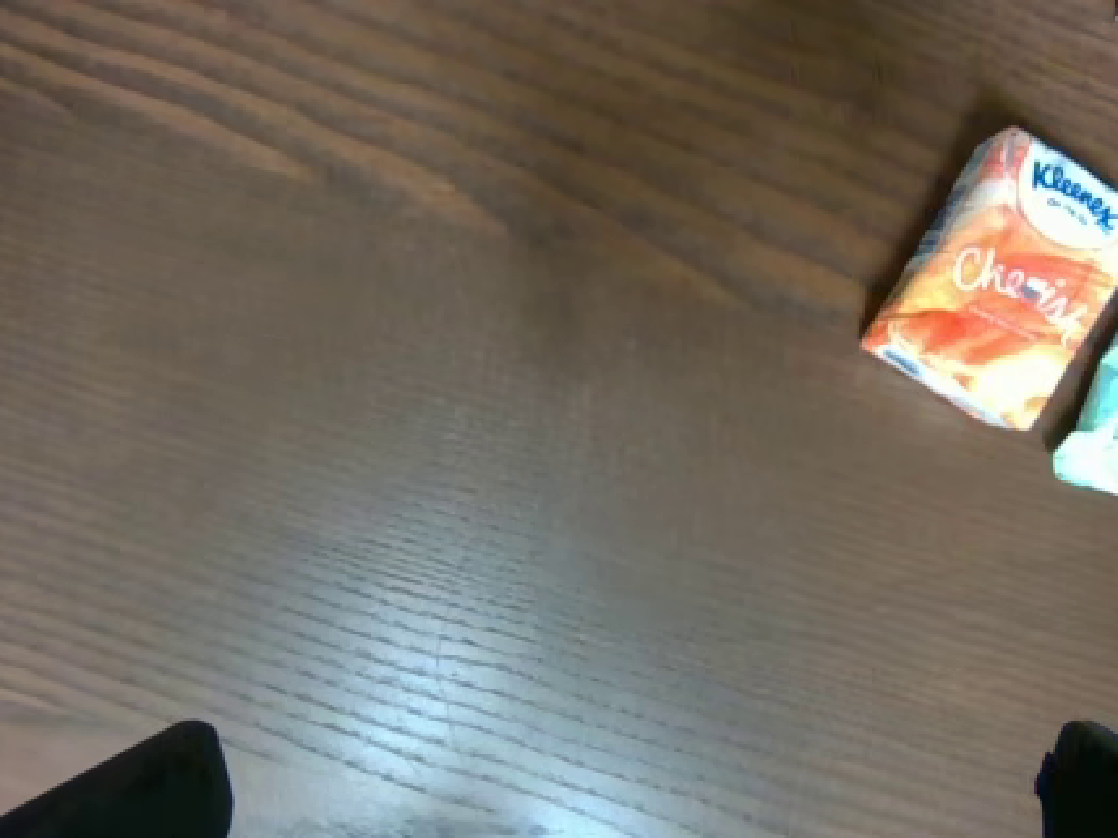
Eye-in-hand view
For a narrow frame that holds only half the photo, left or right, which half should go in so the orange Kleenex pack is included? right
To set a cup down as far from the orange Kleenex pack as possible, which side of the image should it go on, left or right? left
